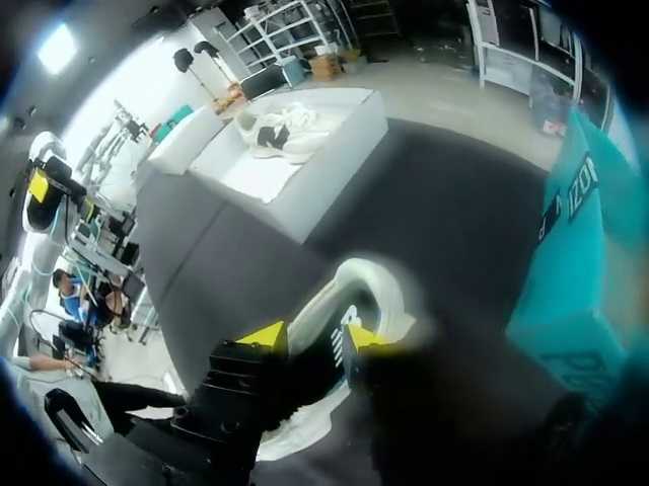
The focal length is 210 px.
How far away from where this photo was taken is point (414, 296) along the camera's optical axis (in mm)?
230

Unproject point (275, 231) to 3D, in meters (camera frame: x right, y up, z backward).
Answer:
(-0.073, 0.022, -0.360)

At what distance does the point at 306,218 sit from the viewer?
307mm

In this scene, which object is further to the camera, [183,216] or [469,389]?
[183,216]

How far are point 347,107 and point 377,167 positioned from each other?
0.149 metres

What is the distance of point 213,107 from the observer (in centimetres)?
330.9

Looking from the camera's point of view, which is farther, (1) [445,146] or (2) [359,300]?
(1) [445,146]

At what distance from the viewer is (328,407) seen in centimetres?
20.5

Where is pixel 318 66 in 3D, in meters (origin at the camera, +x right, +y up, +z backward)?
(0.015, 2.438, -2.184)

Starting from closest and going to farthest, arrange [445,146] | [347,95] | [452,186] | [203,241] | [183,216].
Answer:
[452,186]
[445,146]
[347,95]
[203,241]
[183,216]

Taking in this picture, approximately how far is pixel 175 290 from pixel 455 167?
617 millimetres

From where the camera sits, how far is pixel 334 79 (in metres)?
2.350

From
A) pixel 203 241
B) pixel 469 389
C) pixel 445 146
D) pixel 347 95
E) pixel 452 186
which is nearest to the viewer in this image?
pixel 469 389

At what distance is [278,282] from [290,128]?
29.1cm

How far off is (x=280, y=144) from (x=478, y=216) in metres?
0.383

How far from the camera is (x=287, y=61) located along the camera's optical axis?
2.410 m

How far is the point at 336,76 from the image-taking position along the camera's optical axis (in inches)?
92.28

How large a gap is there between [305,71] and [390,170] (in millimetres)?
3593

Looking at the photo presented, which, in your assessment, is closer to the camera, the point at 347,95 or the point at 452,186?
the point at 452,186

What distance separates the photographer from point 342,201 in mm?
332

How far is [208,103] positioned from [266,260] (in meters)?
4.509

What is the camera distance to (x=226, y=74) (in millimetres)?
3041

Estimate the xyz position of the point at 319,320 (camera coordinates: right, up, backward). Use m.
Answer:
(0.002, -0.064, -0.171)
